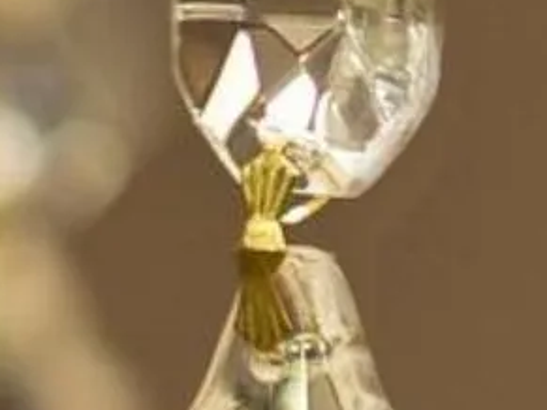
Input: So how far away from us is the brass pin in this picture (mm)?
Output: 220 millimetres
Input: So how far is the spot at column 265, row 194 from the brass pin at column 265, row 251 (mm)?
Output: 3 millimetres
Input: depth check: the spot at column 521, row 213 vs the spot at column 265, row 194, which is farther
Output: The spot at column 521, row 213
